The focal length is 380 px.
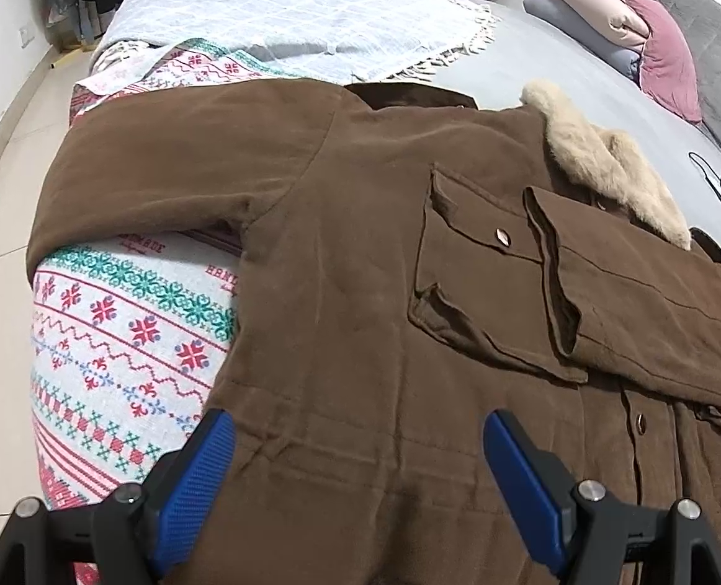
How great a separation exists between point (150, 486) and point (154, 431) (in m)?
0.076

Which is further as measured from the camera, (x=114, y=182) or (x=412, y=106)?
(x=412, y=106)

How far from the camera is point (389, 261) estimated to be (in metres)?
0.191

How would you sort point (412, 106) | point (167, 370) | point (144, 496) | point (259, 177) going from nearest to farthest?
point (144, 496), point (167, 370), point (259, 177), point (412, 106)

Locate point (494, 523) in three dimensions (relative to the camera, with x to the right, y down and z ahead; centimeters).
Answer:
(5.9, 9.9, 13.5)

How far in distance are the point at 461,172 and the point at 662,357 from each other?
0.202 meters

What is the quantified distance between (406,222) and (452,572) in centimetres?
17.7

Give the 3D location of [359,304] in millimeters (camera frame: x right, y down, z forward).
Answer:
(0, 5, 174)

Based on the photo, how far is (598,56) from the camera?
40.46 inches

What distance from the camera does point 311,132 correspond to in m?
0.238

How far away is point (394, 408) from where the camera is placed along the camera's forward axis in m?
0.155

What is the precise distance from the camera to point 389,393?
0.158 m

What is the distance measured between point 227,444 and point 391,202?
16.0 centimetres

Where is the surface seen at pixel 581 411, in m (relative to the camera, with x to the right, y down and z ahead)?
(0.126, 0.065, 0.182)

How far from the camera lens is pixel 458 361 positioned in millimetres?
179

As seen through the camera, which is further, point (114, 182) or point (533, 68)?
point (533, 68)

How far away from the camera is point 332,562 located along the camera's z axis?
11.3 cm

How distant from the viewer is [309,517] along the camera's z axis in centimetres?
12.1

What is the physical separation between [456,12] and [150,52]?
2.634ft

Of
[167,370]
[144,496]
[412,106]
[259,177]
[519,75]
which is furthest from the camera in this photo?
[519,75]

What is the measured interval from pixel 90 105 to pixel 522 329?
40.4 centimetres

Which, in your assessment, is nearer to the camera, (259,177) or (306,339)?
(306,339)

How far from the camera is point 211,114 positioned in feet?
0.757
